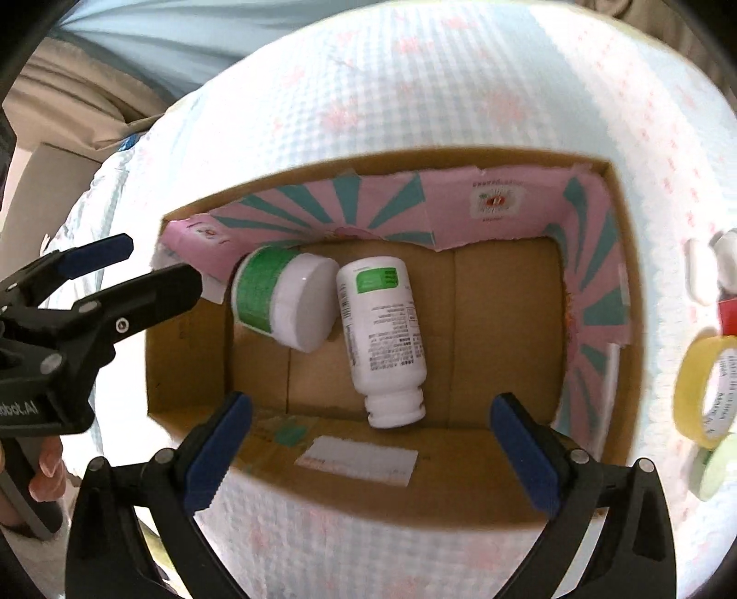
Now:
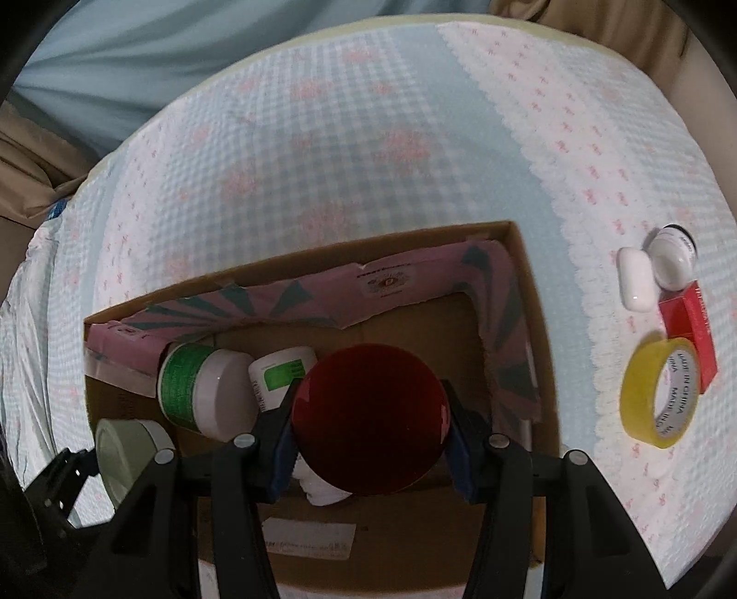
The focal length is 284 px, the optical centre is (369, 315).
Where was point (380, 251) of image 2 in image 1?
[500, 162]
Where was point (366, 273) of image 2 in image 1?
[482, 182]
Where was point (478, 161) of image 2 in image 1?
[571, 130]
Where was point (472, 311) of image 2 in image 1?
[559, 259]
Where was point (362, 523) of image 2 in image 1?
[424, 452]
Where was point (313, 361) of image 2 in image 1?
[406, 276]
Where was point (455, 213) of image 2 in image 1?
hidden
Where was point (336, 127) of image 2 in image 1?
[438, 80]
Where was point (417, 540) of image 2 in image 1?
[481, 475]
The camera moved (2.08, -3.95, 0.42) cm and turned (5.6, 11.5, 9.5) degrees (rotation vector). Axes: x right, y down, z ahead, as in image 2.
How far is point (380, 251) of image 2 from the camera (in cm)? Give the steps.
Match in image 1: (500, 162)
Lens distortion: too large to triangulate
Depth ≈ 11.7 cm
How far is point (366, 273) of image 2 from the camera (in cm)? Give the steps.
Match in image 1: (482, 182)
Lens distortion: too large to triangulate
Depth ≈ 13.1 cm
